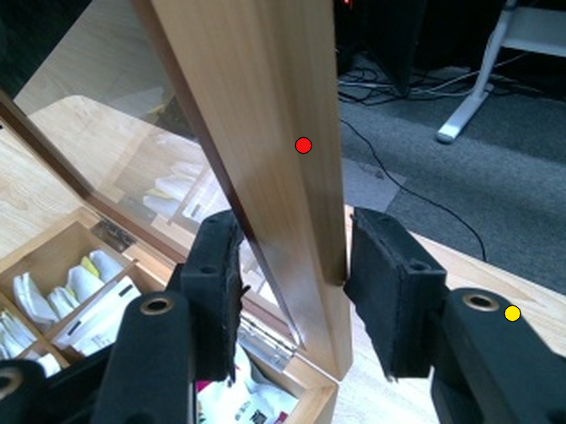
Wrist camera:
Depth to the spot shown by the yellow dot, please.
6.6cm.
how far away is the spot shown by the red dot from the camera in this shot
6.0cm.
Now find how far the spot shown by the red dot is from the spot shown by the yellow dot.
4.5cm.
